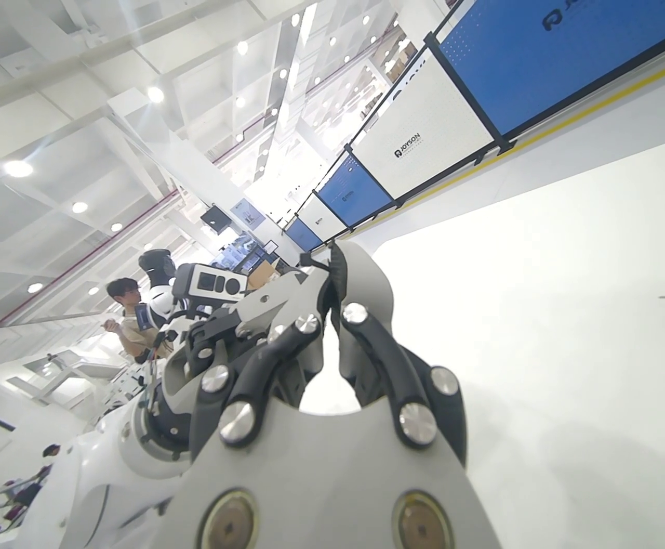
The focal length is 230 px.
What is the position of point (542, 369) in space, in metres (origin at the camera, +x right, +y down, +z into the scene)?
(0.169, 0.098, 0.202)

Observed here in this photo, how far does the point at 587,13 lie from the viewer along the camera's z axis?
133.3cm

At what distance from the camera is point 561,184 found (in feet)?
1.110

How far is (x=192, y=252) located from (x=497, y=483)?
6107 mm

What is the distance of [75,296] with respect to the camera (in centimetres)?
427.7

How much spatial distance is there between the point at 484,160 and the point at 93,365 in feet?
21.639

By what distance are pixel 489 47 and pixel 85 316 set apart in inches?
272.24

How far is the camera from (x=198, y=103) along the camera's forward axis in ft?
13.093

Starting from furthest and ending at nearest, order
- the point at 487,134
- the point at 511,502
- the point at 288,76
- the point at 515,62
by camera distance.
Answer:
the point at 288,76, the point at 487,134, the point at 515,62, the point at 511,502

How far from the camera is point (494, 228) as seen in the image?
0.381 meters

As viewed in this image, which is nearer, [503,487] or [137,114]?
[503,487]

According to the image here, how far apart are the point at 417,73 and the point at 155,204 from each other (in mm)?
5157

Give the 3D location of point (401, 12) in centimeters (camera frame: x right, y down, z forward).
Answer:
(99.3, -451.7, 426.2)

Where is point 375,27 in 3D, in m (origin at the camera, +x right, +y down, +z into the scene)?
(0.655, -5.501, 5.543)

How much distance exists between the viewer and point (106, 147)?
326.5 centimetres

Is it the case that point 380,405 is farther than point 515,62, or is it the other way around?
point 515,62

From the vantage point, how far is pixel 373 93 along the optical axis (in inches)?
235.91

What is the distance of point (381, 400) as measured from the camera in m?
0.065

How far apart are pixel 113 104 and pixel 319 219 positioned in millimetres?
3016

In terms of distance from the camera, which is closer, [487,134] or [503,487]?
[503,487]

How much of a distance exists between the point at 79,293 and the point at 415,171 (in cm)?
628.6

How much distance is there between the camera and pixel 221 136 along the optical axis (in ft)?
15.487

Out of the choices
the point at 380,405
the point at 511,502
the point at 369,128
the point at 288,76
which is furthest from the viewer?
the point at 288,76
